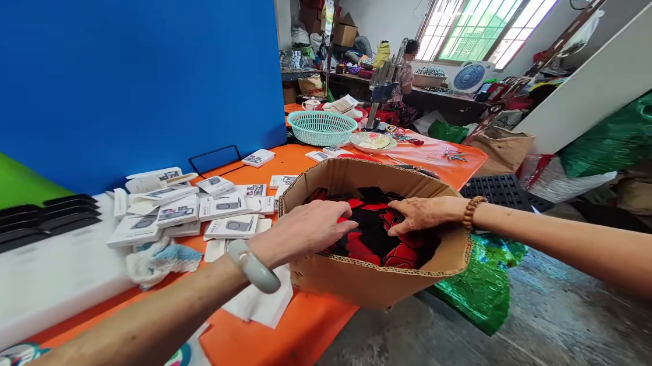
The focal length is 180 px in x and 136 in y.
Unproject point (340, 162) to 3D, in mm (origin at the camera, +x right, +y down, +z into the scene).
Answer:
(30, -56, 371)

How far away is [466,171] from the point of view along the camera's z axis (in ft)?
2.44

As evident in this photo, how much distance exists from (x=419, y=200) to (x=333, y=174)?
0.637ft

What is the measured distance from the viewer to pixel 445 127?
1.60m

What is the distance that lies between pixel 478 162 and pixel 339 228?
0.92 m

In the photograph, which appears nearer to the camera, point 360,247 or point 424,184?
point 360,247

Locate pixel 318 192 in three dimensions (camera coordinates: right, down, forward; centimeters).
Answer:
(-1.6, 2.6, 40.3)

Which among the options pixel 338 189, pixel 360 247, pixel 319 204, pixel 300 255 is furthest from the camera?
pixel 338 189

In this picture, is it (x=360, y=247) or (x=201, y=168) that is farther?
(x=201, y=168)

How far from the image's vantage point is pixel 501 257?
80.4 cm

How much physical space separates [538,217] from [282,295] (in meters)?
0.39

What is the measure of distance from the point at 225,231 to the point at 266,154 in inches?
16.33

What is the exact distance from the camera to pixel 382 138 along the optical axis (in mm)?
812

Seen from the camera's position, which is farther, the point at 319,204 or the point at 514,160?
the point at 514,160

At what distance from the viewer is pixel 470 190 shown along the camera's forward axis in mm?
1053

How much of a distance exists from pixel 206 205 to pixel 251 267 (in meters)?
0.35

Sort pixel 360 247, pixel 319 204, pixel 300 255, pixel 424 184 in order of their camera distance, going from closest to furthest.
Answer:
1. pixel 300 255
2. pixel 319 204
3. pixel 360 247
4. pixel 424 184

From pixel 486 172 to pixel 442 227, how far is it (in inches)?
64.16

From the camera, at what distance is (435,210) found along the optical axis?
235 millimetres

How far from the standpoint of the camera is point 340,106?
0.93m

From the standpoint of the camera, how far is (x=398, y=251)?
295mm

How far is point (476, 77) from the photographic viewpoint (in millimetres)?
1888

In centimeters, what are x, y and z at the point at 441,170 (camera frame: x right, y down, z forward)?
(46.3, -6.7, 72.5)
